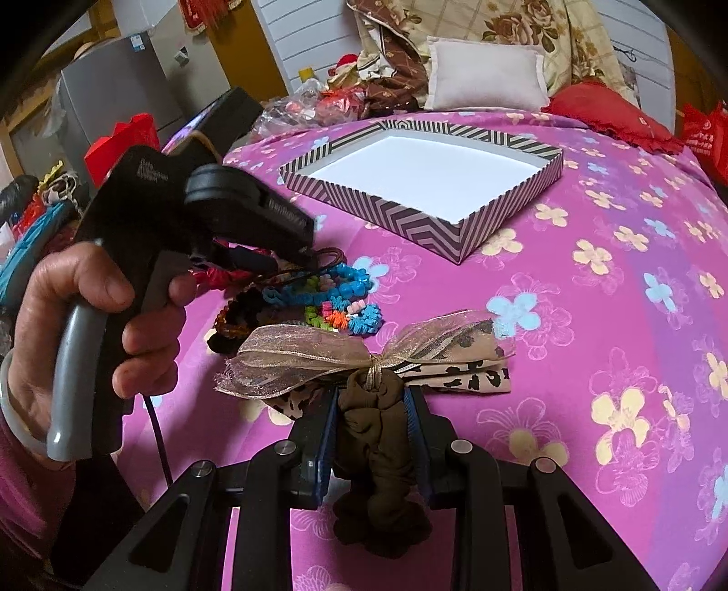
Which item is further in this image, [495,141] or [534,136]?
[534,136]

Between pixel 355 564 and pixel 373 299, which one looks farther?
pixel 373 299

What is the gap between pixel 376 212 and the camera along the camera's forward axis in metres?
0.237

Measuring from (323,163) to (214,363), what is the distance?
357mm

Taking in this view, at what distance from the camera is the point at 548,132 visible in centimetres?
35.7

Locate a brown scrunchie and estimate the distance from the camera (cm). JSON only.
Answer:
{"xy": [373, 437], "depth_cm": 10.2}

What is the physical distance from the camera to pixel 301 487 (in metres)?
0.064

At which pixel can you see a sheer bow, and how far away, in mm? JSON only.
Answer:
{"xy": [319, 355], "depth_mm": 117}

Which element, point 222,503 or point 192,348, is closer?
point 222,503

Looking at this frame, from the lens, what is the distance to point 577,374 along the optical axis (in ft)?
0.407

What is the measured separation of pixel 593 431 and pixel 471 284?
0.412ft

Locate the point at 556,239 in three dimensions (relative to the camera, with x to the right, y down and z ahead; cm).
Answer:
(16.0, -7.0, 19.0)

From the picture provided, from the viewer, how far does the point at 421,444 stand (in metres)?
0.080

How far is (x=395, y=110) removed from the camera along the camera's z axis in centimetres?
72.1

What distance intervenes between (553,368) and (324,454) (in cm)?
13.2

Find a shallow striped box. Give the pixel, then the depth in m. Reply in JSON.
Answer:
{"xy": [410, 223], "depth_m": 0.207}

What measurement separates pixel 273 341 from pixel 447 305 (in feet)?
0.372

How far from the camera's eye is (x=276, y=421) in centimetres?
15.9

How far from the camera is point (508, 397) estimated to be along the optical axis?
13.1 centimetres

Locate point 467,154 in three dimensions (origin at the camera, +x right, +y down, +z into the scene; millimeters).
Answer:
(139, -233, 318)
